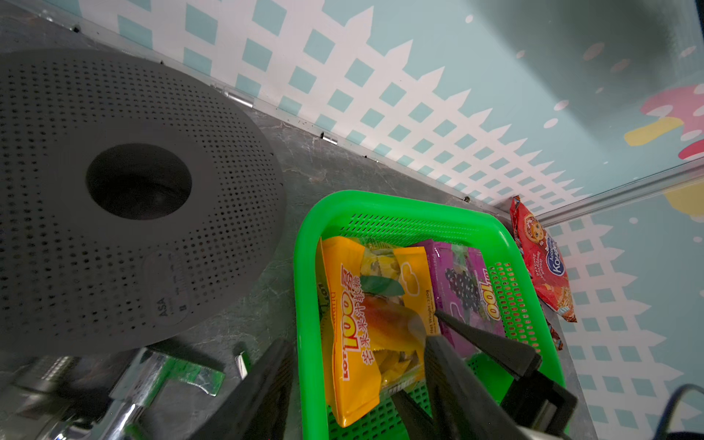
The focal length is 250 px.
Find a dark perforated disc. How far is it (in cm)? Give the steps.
Pixel: (152, 114)
Edge pixels: (142, 59), (142, 345)
Apparent span = 345 − 59 = 286 px
Actual span ≈ 20.2 cm
Distance from the camera = focal length × actual span / apparent span = 250 × 20.2 / 286 = 17.7 cm
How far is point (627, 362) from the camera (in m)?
0.570
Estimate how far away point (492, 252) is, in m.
0.412
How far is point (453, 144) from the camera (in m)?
0.466
